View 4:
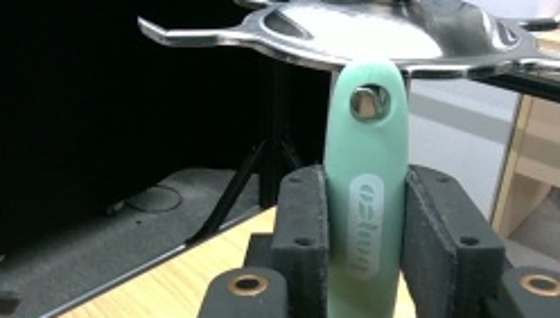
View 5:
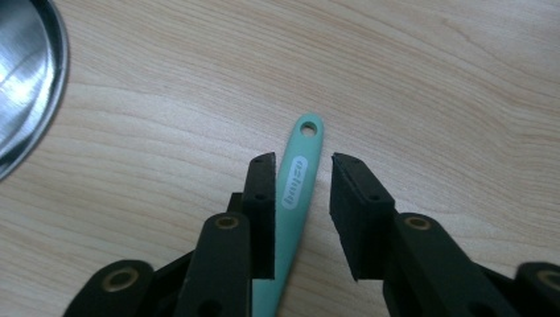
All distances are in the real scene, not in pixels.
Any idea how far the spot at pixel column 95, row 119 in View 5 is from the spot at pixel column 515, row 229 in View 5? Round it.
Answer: 21 centimetres
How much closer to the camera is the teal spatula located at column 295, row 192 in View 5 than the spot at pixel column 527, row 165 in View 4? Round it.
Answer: 130 centimetres
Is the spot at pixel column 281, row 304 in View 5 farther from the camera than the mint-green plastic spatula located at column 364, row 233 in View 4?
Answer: yes
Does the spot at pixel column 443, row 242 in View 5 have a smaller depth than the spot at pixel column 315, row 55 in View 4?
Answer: yes
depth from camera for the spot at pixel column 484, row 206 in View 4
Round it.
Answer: 155 centimetres
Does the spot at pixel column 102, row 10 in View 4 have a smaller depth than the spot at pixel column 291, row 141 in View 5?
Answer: no
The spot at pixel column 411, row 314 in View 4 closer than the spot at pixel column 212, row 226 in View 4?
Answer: yes
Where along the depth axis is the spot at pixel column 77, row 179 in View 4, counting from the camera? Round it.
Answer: 165 centimetres
